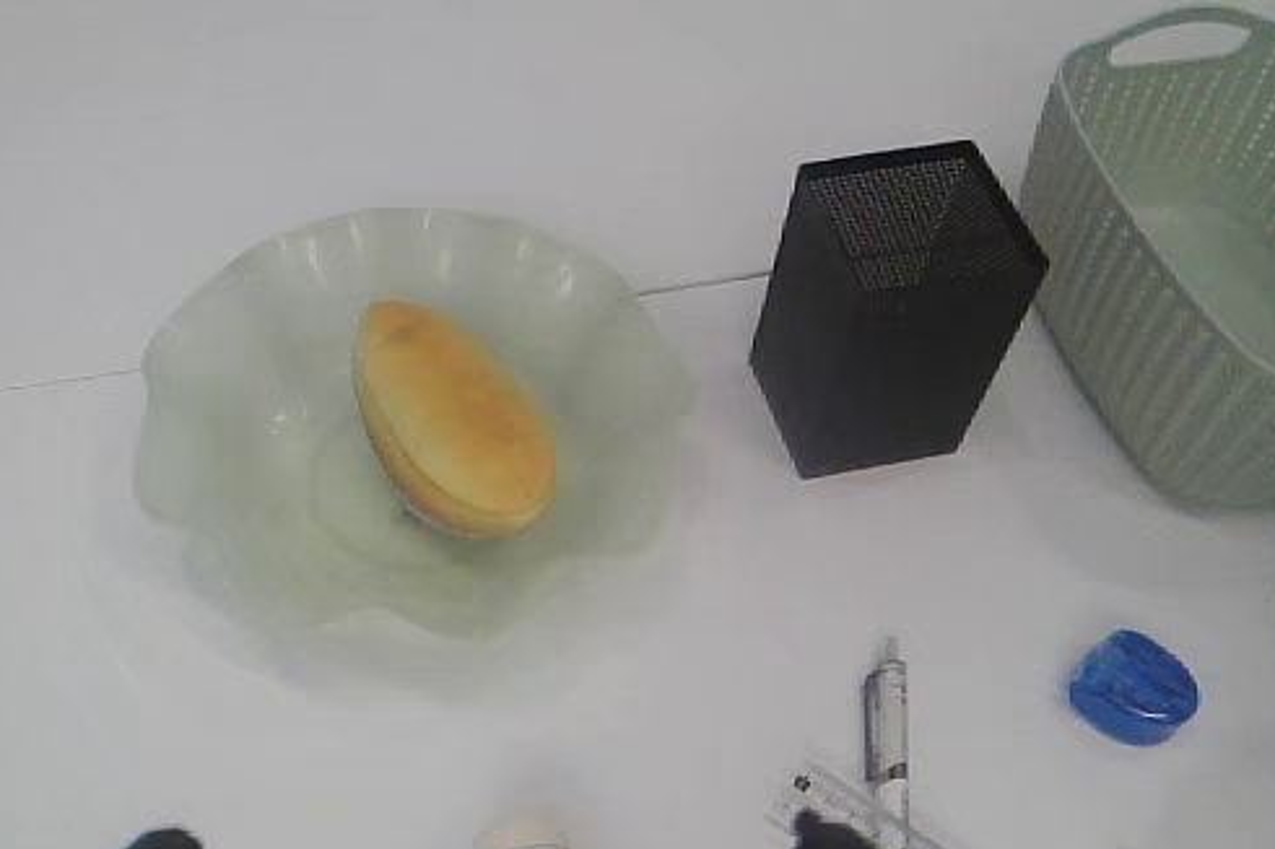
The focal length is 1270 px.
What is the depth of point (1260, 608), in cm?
51.4
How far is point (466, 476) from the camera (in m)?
0.478
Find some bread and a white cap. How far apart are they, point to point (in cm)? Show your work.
Bread: pixel (458, 434), depth ≈ 48.1 cm
White cap: pixel (520, 837), depth ≈ 42.0 cm
Gap in the image plane ≈ 14.1 cm
Depth gap = 48.1 - 42.0 = 6.1 cm
Straight-line distance = √(gap in the image plane² + depth gap²) = √(14.1² + 6.1²) = 15.4 cm
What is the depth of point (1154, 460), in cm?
53.4
